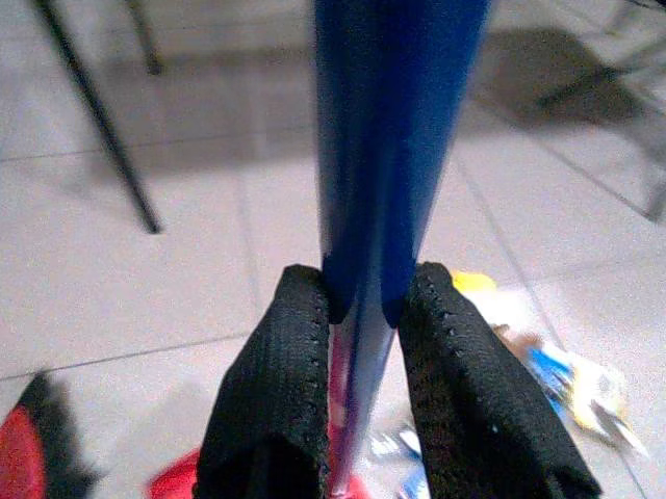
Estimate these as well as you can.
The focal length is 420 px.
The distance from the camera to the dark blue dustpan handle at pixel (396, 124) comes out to 5.7 centimetres.
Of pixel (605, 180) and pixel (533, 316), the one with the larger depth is pixel (605, 180).
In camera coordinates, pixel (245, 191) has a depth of 94.8 centimetres.
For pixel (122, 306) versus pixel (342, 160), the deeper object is pixel (122, 306).
